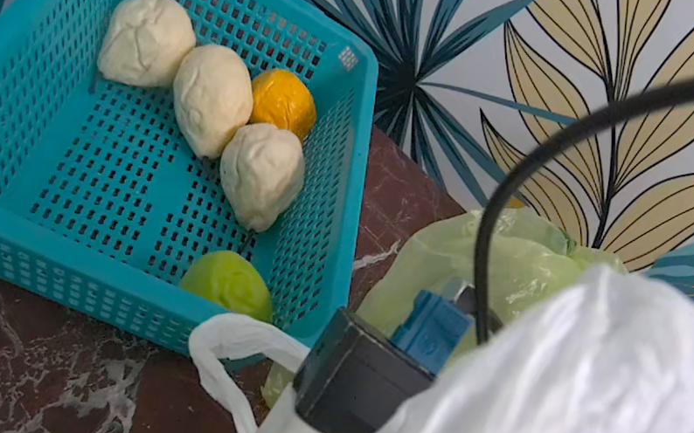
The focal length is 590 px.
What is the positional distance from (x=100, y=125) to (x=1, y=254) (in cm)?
18.7

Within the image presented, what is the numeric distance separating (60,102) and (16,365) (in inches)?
8.35

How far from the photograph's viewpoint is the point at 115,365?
1.257ft

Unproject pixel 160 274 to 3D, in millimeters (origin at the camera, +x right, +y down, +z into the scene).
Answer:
(-145, 44, 440)

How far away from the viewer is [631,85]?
2.057ft

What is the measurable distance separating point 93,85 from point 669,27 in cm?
52.6

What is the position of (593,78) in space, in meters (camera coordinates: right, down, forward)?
(0.246, -0.125, 0.642)

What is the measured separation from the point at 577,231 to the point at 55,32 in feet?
1.876

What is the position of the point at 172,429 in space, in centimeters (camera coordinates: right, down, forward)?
(-11.9, 13.6, 37.5)

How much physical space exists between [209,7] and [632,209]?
483 millimetres

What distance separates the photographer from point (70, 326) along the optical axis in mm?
382

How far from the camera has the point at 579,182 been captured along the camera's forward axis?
0.688 meters

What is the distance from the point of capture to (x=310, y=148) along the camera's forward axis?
58.0 cm

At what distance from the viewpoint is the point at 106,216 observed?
0.448m

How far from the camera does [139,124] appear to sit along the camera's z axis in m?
0.524

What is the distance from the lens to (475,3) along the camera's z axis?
26.26 inches

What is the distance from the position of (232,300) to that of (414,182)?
0.355m

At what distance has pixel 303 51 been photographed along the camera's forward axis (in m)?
0.592
